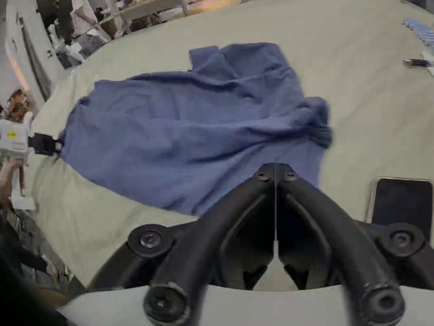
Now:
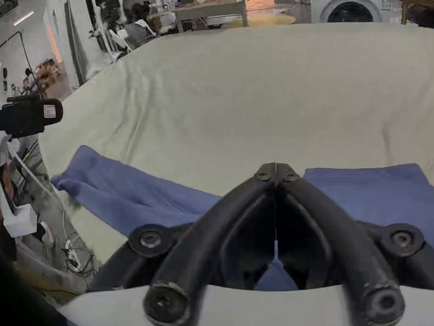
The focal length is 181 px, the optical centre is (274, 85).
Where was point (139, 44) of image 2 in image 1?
[94, 53]
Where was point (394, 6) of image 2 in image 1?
out of view
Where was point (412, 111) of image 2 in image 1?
[315, 77]
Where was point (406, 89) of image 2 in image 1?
[317, 53]
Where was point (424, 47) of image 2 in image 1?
[359, 8]
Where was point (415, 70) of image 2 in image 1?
[336, 32]
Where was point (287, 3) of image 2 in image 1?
out of view
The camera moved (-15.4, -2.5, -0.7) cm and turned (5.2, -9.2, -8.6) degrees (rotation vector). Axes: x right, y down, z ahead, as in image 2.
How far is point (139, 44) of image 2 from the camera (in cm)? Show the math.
Match in image 1: (94, 53)
Lens distortion: too large to triangulate
Estimated depth ~ 170.2 cm
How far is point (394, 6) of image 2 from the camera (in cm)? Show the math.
Match in image 1: out of view, so can't triangulate
Estimated depth ~ 102.4 cm
